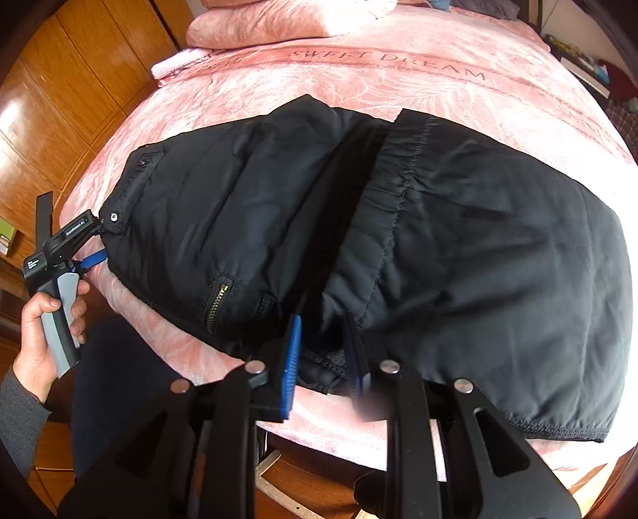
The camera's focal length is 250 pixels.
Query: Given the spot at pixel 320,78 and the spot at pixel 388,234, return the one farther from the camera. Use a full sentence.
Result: Ranking the spot at pixel 320,78 and the spot at pixel 388,234 by depth, the farther comes out as the spot at pixel 320,78.
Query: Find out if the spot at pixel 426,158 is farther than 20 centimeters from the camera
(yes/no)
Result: no
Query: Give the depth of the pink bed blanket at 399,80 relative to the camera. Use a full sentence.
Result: The camera depth at the pink bed blanket at 399,80 is 29 centimeters.
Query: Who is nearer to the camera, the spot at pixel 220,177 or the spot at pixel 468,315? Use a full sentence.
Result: Of the spot at pixel 468,315 and the spot at pixel 220,177, the one nearer the lens is the spot at pixel 468,315.
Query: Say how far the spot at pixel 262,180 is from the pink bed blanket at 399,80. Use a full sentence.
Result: Going straight from the spot at pixel 262,180 to the pink bed blanket at 399,80 covers 29 centimeters.
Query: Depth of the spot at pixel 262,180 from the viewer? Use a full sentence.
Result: The photo places the spot at pixel 262,180 at a depth of 20 centimeters.
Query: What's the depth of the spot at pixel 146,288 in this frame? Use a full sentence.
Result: As far as I can tell, the spot at pixel 146,288 is 20 centimeters from the camera.
